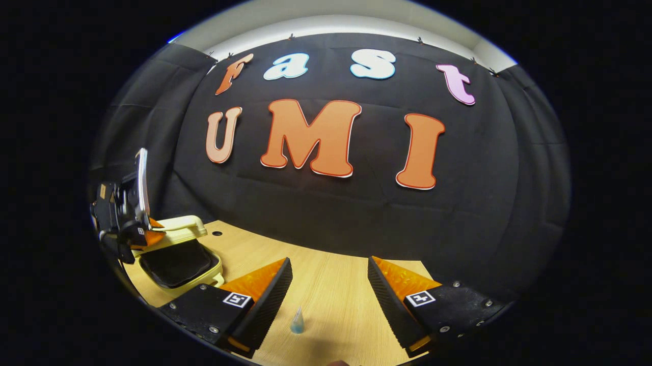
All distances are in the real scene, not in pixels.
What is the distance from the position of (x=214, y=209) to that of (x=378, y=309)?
0.895 m

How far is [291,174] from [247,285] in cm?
52.2

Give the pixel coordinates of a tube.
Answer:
(297,322)

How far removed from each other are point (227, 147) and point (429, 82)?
0.908m

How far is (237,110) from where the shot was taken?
58.6 centimetres

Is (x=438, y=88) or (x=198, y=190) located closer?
(x=438, y=88)

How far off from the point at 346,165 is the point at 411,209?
29.1 centimetres

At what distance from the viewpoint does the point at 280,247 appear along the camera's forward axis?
0.634 meters

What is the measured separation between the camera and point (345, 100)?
19.32 inches

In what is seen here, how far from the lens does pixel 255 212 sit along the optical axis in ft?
2.196

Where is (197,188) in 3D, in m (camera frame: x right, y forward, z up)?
(-0.745, 0.722, 0.000)

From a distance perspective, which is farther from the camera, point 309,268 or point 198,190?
point 198,190

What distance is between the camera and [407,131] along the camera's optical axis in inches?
18.75

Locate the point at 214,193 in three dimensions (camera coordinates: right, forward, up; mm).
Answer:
(-586, 699, -30)

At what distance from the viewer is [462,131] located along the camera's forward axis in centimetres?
42.6

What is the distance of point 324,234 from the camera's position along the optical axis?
24.46 inches

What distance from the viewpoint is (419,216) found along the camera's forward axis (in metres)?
0.527

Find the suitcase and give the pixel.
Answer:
(178, 262)
